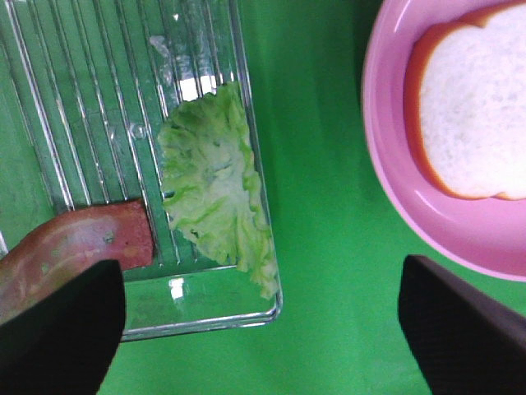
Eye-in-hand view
Q1. In terms of the image's left and right, which way does the plate at (479,234) go to reach the tray at (95,72)?
A1. left

Q2. Which vertical direction in the image takes the gripper away from the tray at (95,72), down or up?
A2. down

Q3. On screen, relative to the tray at (95,72), is the plate at (479,234) up or down?
A3. down

